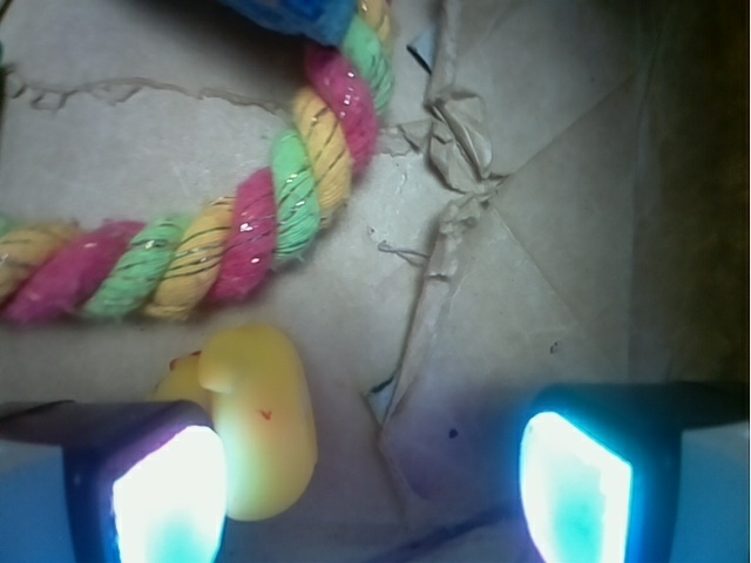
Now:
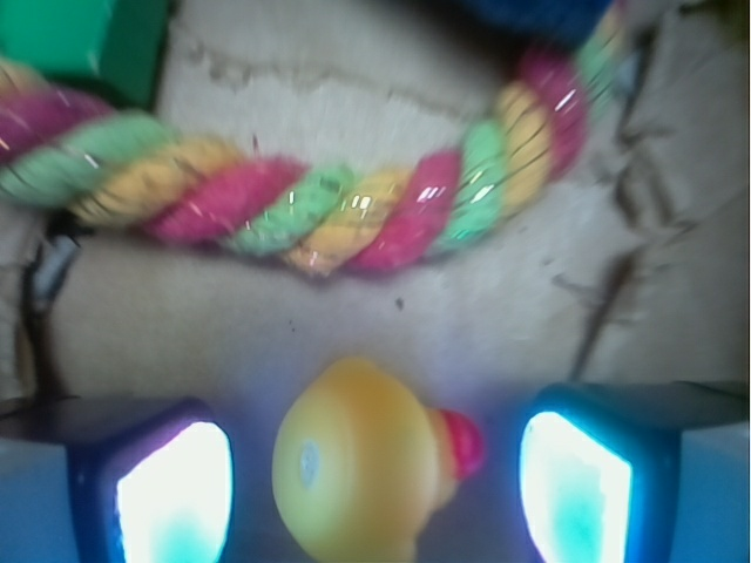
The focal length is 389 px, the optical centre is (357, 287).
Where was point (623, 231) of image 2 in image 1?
[440, 190]
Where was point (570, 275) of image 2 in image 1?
[394, 240]
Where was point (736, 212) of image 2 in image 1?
[552, 157]
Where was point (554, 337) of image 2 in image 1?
[387, 299]
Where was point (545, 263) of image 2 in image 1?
[371, 233]
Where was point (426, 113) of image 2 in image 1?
[237, 109]
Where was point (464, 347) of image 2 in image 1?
[303, 321]
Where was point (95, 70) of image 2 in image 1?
out of view
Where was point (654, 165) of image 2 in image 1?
[459, 127]
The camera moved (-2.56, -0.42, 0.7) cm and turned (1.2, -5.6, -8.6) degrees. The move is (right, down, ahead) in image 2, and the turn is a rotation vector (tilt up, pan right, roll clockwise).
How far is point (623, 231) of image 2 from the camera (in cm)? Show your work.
Same point in image 1: (440, 190)
Lens distortion: too large to triangulate
Depth by eye ≈ 7.7 cm
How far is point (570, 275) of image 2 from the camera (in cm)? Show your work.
Same point in image 1: (394, 240)
Lens distortion: small
With the camera's turn undone = (394, 240) rotated by (-1.2, 5.6, 8.6) degrees = (439, 257)
Shift in x = 439 − 570 = -131 px
Pixels from centre = 439 − 357 = 82 px
Depth = (focal length × move right − pixels from centre × move ahead) / shift = (389 × (-2.56) − 82 × 0.7) / (-131) = (-995.84 − 57.4) / (-131) = -1053.24 / (-131) = 8.0 cm
